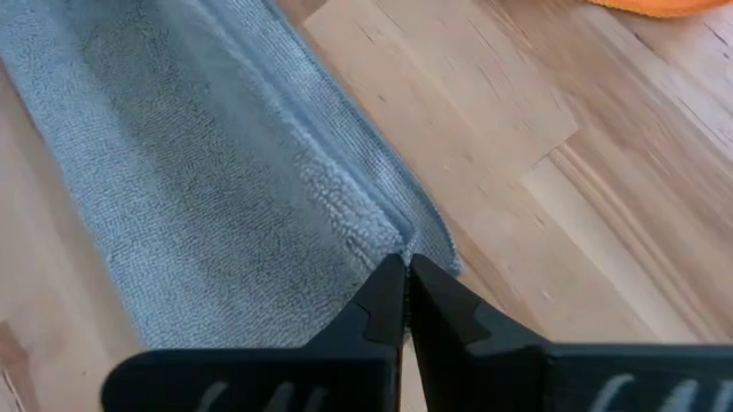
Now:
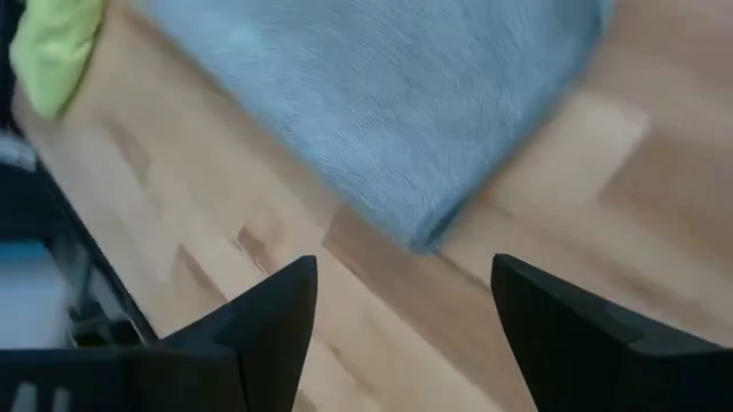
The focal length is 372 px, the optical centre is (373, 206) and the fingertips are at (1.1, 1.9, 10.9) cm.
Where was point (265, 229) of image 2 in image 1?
[38, 337]
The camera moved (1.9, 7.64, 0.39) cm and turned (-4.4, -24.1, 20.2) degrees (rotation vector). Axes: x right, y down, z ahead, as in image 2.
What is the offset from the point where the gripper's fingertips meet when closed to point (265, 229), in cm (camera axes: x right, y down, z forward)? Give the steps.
In image 1: (38, 337)
Lens distortion: small
With the camera's turn undone = (38, 337) rotated by (4.4, 24.1, -20.2) degrees = (298, 343)
Parallax in y = 343 - 229 = 114 px
Pixels from centre = 343 - 206 = 137 px
Depth = (focal length · move down - pixels from centre · move ahead) / parallax = (372 · 7.64 - 137 · 0.39) / 114 = (2842.08 - 53.43) / 114 = 2788.65 / 114 = 24.5 cm
Right of the camera = (x - centre x) · depth / focal length = (265 - 373) · 24.5 / 372 = -7.1 cm
Down from the camera = (y - centre y) · depth / focal length = (229 - 206) · 24.5 / 372 = 1.5 cm
From the fingertips = (right, down, depth) - fingertips = (-7.1, 1.5, 24.5) - (1.1, 1.9, 10.9) = (-8.2, -0.4, 13.6) cm
If I closed now, would that point be between the fingertips? no
